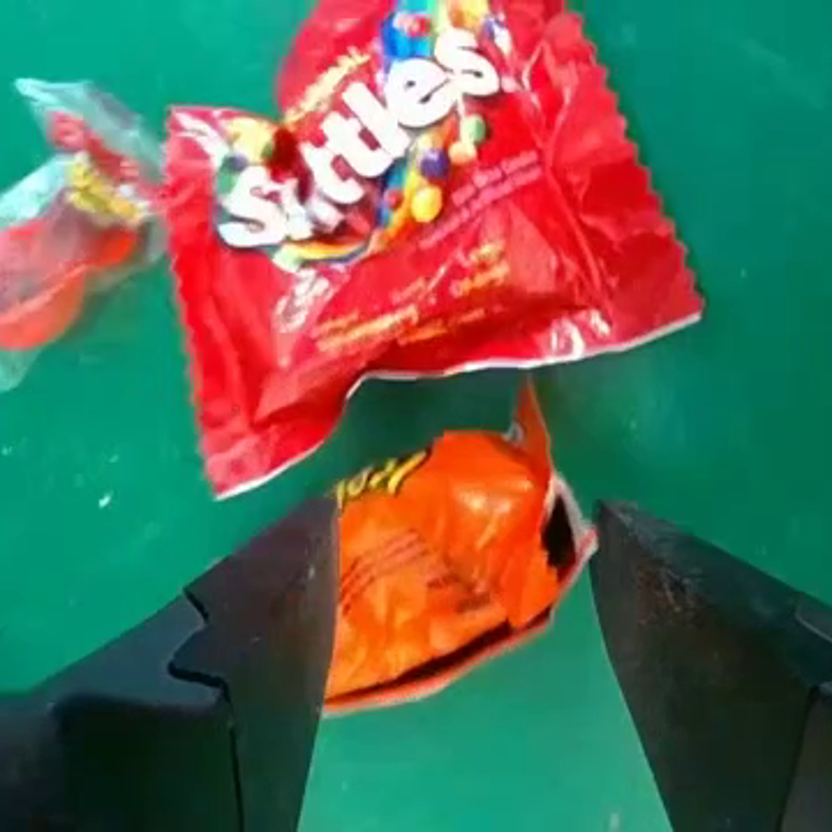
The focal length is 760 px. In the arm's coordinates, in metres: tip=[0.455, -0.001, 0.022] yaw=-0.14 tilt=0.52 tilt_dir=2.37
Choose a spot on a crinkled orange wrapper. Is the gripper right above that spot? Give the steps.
Crinkled orange wrapper: pixel (428, 567)
Going straight down, the gripper lands at: (486, 541)
Offset right in the image ≈ -0.010 m
Offset up in the image ≈ -0.005 m
Image right, in the arm's axes = (cos(yaw), sin(yaw)) = (cos(-0.14), sin(-0.14)) = (0.990, -0.140)
Image up, in the arm's axes = (-sin(yaw), cos(yaw)) = (0.140, 0.990)
Move = offset right × image right + offset up × image up = -0.010 × (0.990, -0.140) + (-0.005) × (0.140, 0.990) = (-0.011, -0.004) m
New position = tip + move = (0.455, -0.001) + (-0.011, -0.004) = (0.444, -0.005) m
Distance to move = √((-0.011)² + (-0.004)²) = 0.012 m
Lined up (within 0.02 m)? 0.012 < 0.02, so yes
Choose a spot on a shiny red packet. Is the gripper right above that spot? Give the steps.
Shiny red packet: pixel (417, 220)
Going straight down, the gripper lands at: (486, 541)
Offset right in the image ≈ -0.012 m
Offset up in the image ≈ 0.047 m
Image right, in the arm's axes = (cos(yaw), sin(yaw)) = (cos(-0.14), sin(-0.14)) = (0.990, -0.140)
Image up, in the arm's axes = (-sin(yaw), cos(yaw)) = (0.140, 0.990)
Move = offset right × image right + offset up × image up = -0.012 × (0.990, -0.140) + 0.047 × (0.140, 0.990) = (-0.005, 0.048) m
New position = tip + move = (0.455, -0.001) + (-0.005, 0.048) = (0.450, 0.047) m
Distance to move = √((-0.005)² + 0.048²) = 0.048 m
Lined up (within 0.02 m)? 0.048 ≥ 0.02, so no
